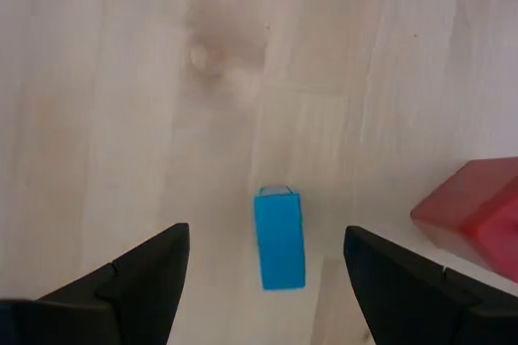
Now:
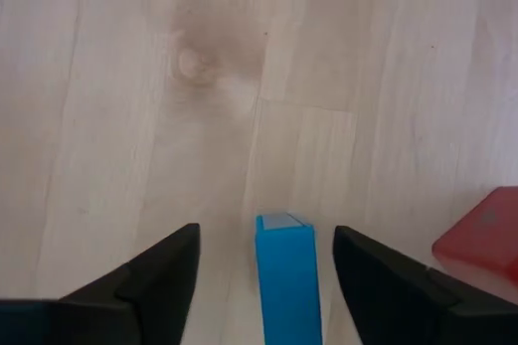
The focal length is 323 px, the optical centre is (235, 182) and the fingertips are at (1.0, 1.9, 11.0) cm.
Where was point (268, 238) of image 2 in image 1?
[261, 203]
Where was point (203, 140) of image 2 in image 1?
[213, 125]
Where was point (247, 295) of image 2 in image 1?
[249, 247]
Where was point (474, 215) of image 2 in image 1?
[448, 185]
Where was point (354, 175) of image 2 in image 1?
[344, 151]
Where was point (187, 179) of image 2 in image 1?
[200, 159]
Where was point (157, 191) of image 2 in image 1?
[175, 170]
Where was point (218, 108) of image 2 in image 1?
[226, 97]
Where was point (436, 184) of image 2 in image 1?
[416, 158]
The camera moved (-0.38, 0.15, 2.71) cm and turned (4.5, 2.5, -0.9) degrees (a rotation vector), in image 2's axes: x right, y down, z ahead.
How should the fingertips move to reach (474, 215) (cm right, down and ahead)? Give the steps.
Same point in image 1: (448, 185)
Lens distortion: small
With the camera's turn undone = (448, 185) rotated by (-4.5, -2.5, 0.9) degrees = (429, 213)
Disparity in x = 429 - 474 = -45 px
Pixels from centre = 429 - 235 = 194 px
Depth = (focal length × move right - pixels from centre × move ahead) / disparity = (323 × (-0.38) - 194 × 2.71) / (-45) = (-122.74 - 525.74) / (-45) = -648.48 / (-45) = 14.4 cm
Right of the camera = (x - centre x) × depth / focal length = (474 - 235) × 14.4 / 323 = 10.7 cm
Down from the camera = (y - centre y) × depth / focal length = (215 - 182) × 14.4 / 323 = 1.5 cm
Offset = (right, down, depth) - fingertips = (10.7, 1.5, 14.4) - (1.0, 1.9, 11.0) = (9.7, -0.4, 3.4) cm
Between the fingers? no
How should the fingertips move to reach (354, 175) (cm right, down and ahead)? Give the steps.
Same point in image 1: (344, 151)
Lens distortion: small
With the camera's turn undone = (344, 151) rotated by (-4.5, -2.5, 0.9) degrees = (328, 178)
Disparity in x = 328 - 354 = -26 px
Pixels from centre = 328 - 235 = 93 px
Depth = (focal length × move right - pixels from centre × move ahead) / disparity = (323 × (-0.38) - 93 × 2.71) / (-26) = (-122.74 - 252.03) / (-26) = -374.77 / (-26) = 14.4 cm
Right of the camera = (x - centre x) × depth / focal length = (354 - 235) × 14.4 / 323 = 5.3 cm
Down from the camera = (y - centre y) × depth / focal length = (175 - 182) × 14.4 / 323 = -0.3 cm
Offset = (right, down, depth) - fingertips = (5.3, -0.3, 14.4) - (1.0, 1.9, 11.0) = (4.3, -2.2, 3.4) cm
Between the fingers? no
